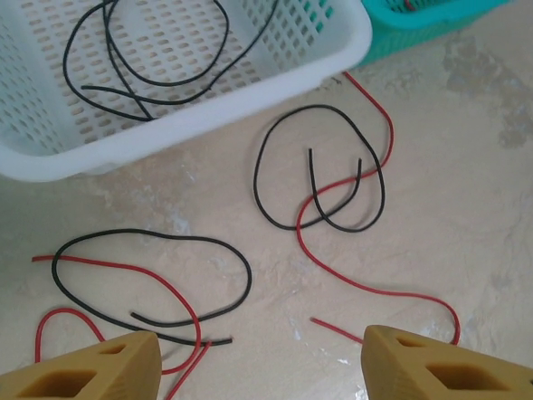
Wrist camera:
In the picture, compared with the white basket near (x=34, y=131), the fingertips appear lower.
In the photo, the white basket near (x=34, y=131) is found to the left of the gripper.
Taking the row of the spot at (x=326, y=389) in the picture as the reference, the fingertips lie above it.
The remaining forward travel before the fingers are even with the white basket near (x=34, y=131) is 17 centimetres.
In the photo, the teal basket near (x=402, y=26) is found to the right of the gripper.
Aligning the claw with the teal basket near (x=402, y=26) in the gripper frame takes 11 centimetres right and 8 centimetres up.
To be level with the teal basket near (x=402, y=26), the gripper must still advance 22 centimetres.
